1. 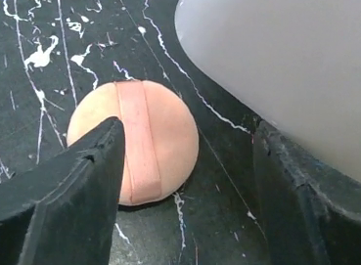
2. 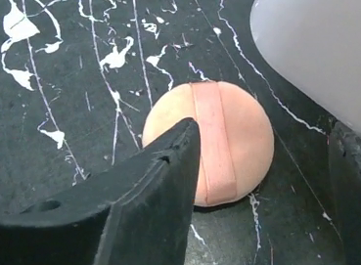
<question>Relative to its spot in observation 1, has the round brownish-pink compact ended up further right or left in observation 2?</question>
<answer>right</answer>
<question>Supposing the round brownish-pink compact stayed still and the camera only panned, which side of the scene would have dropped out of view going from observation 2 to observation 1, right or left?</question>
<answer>left</answer>
